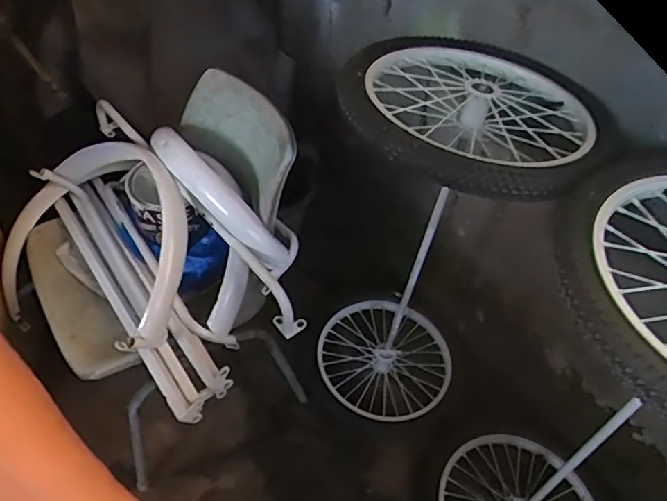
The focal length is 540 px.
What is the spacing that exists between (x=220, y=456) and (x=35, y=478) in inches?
42.15

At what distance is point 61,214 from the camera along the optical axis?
3.964ft

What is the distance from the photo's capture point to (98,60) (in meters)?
1.528

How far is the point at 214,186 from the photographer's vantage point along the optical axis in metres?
0.983

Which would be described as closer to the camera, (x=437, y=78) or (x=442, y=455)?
(x=437, y=78)

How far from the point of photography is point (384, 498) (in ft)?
4.082

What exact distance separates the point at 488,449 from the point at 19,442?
3.861 ft

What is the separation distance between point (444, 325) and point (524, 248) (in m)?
0.381

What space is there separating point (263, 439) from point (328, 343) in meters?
0.301

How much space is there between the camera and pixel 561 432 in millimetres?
1259

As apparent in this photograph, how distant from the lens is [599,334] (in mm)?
543

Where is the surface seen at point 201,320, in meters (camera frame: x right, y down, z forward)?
(-0.252, 0.133, 1.034)

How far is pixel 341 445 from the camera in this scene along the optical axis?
4.344 feet

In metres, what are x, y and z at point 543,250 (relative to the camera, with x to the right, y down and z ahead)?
(0.450, -0.001, 1.159)

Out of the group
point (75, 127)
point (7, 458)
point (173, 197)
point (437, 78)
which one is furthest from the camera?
point (75, 127)

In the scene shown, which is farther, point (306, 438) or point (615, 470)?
point (306, 438)

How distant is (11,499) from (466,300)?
1.211 metres

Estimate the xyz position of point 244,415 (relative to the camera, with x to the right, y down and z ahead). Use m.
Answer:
(-0.229, 0.424, 1.393)

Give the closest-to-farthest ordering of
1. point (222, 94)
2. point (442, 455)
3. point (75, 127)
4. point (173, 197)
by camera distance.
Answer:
point (173, 197) → point (222, 94) → point (442, 455) → point (75, 127)

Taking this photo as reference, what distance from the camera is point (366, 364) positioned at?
145.5 centimetres

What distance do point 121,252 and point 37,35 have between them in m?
0.906

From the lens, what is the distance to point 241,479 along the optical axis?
1.316 metres

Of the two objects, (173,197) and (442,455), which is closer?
(173,197)
